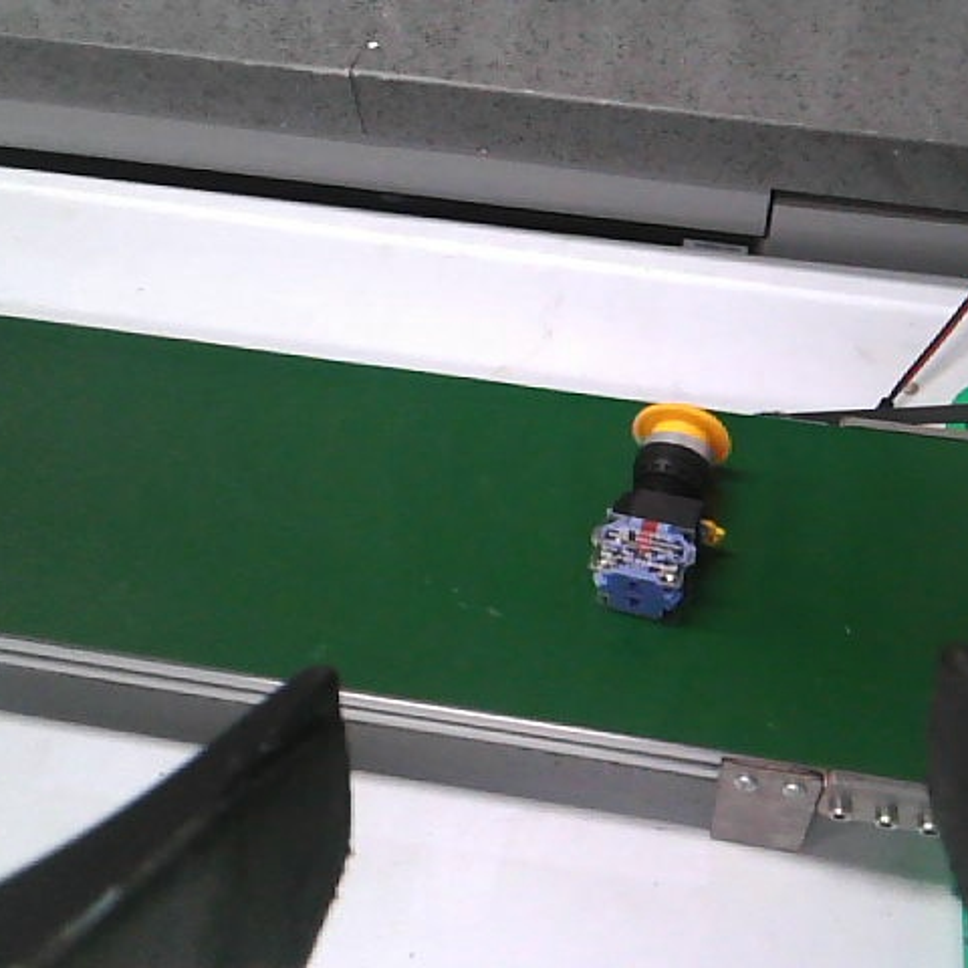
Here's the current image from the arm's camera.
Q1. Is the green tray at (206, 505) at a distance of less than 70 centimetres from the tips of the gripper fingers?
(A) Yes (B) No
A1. A

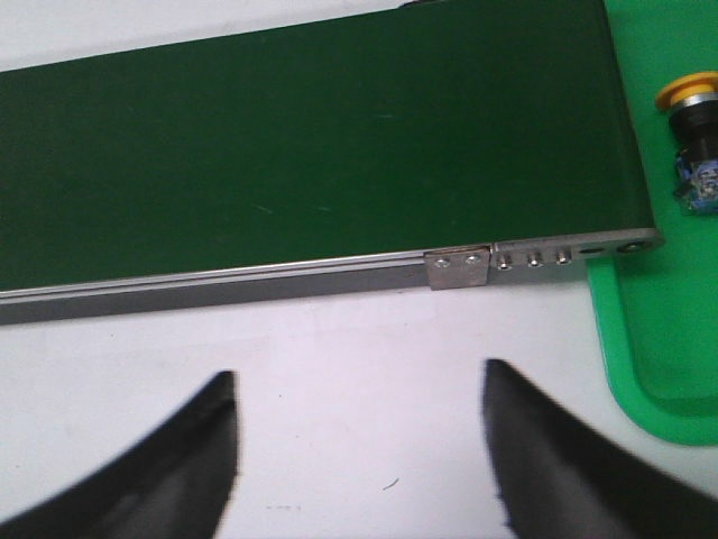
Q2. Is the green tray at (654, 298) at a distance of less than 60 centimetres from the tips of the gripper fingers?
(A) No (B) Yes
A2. B

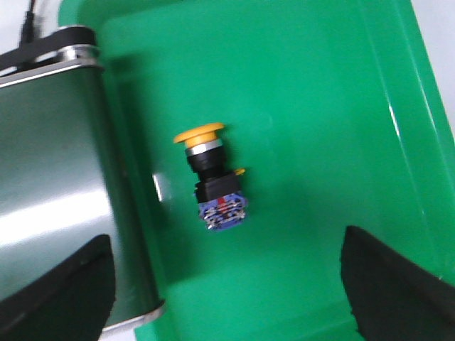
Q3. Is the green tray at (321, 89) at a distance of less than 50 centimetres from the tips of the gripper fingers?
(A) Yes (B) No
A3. A

